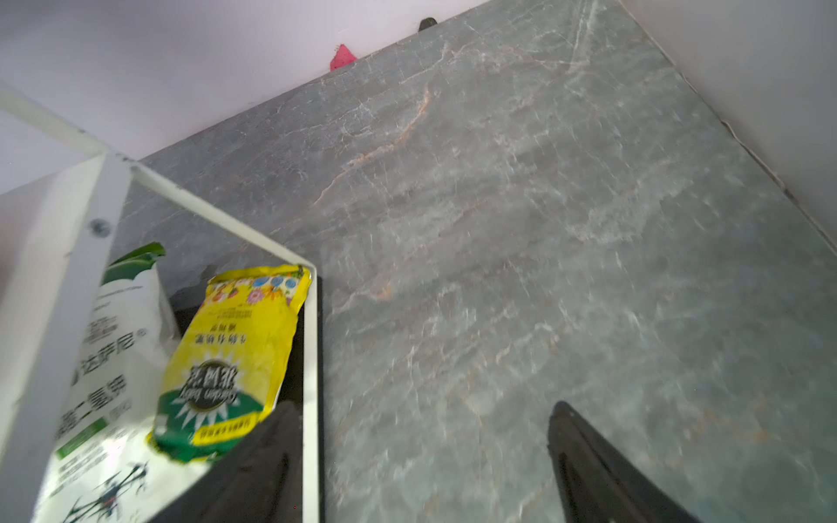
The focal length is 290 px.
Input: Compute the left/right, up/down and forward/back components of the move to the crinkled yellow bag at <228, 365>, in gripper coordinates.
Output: left by 15.0 cm, down by 8.5 cm, forward by 10.2 cm
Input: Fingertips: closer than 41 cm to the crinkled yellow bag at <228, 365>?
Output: yes
